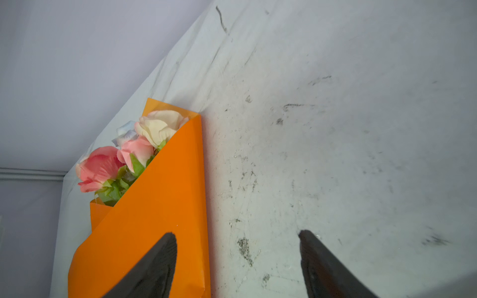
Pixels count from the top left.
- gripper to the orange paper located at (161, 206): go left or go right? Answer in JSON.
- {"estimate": "left"}
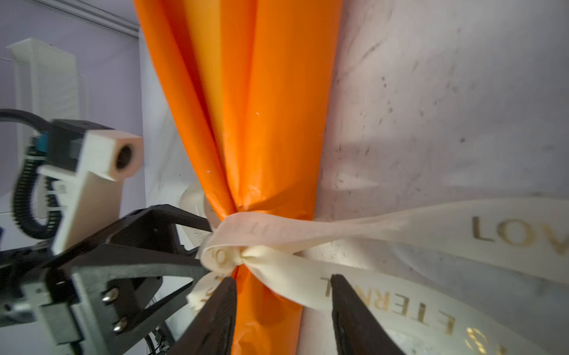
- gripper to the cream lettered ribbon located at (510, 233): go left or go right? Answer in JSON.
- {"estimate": "right"}
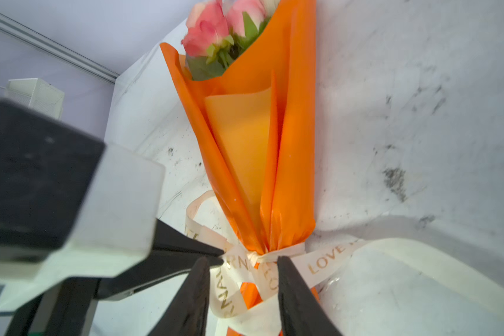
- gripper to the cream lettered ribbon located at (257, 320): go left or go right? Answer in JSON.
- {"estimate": "right"}
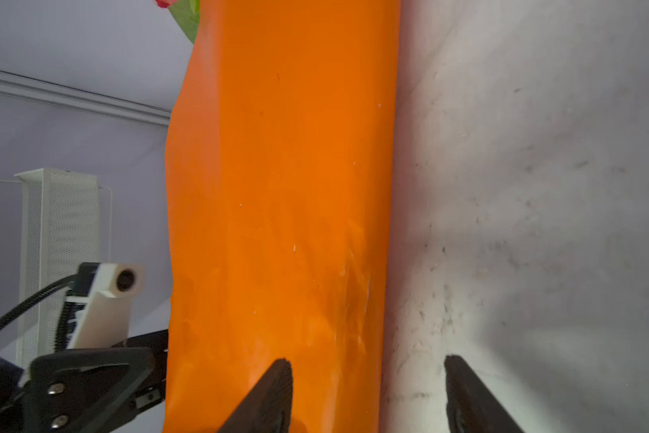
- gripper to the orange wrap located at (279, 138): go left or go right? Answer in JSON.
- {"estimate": "left"}
